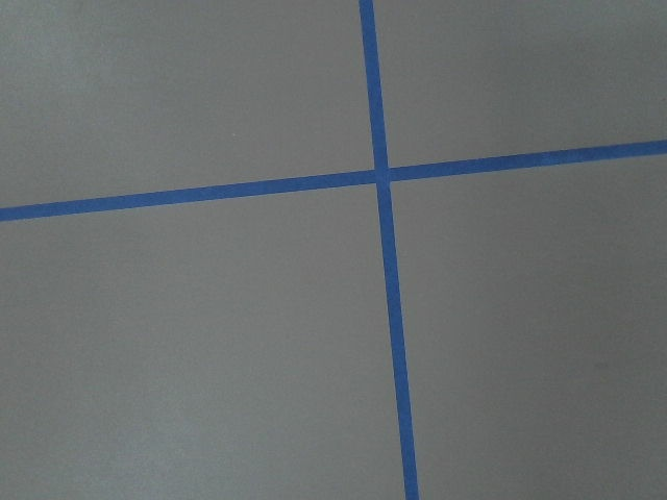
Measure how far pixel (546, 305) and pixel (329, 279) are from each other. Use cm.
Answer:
16.0
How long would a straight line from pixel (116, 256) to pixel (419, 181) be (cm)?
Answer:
23.6
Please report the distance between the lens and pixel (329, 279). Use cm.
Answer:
36.3
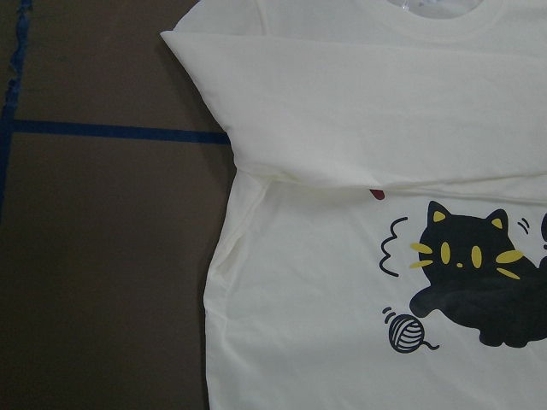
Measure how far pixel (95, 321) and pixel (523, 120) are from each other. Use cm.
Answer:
43.1
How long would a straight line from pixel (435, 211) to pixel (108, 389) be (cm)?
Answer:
29.8
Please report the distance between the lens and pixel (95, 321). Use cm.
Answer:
28.6
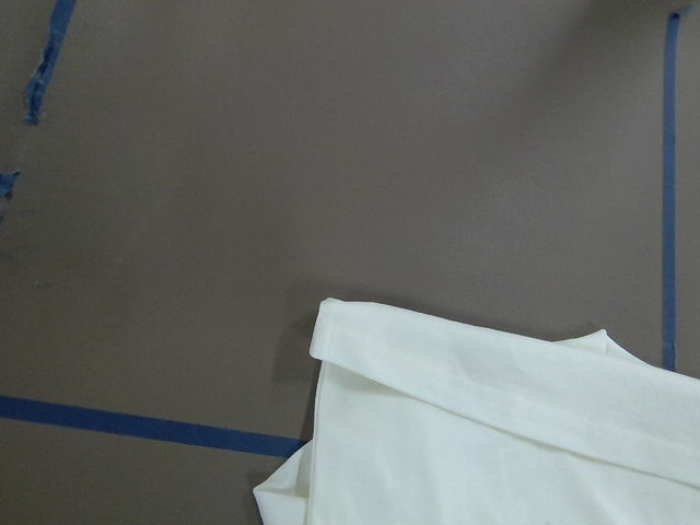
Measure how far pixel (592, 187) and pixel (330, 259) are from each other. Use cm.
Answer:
18.2
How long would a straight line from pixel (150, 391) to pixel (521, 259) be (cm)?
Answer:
22.2
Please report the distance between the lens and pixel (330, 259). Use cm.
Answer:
28.6
